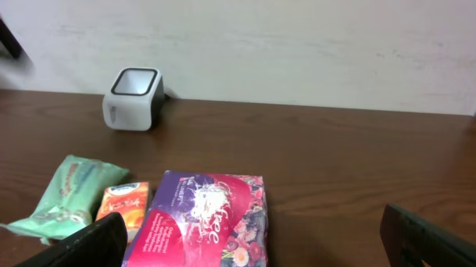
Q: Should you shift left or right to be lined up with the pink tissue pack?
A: Left.
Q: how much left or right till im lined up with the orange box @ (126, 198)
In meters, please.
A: 0.139 m left.
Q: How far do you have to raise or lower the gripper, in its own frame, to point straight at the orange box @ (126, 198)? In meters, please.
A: 0.109 m down.
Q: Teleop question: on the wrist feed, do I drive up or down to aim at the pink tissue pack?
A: Down.
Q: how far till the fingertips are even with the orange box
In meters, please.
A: 0.160 m.
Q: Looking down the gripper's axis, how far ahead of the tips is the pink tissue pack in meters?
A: 0.085 m.
